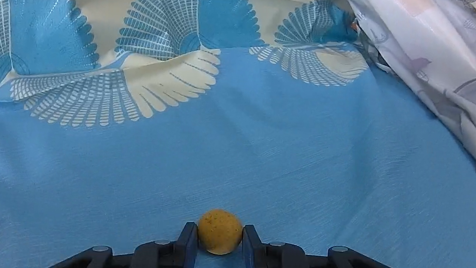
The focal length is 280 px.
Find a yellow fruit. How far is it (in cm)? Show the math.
Pixel: (219, 231)
Opposite edges: (217, 255), (222, 209)
Size in pixels = √((222 - 217)² + (255 - 209)²) = 46 px
Real size ≈ 2.3 cm
Distance from the camera = focal length · real size / size in pixels = 280 · 2.3 / 46 = 14.0 cm
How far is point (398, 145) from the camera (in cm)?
23.4
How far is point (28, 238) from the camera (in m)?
0.136
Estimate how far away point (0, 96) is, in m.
0.260
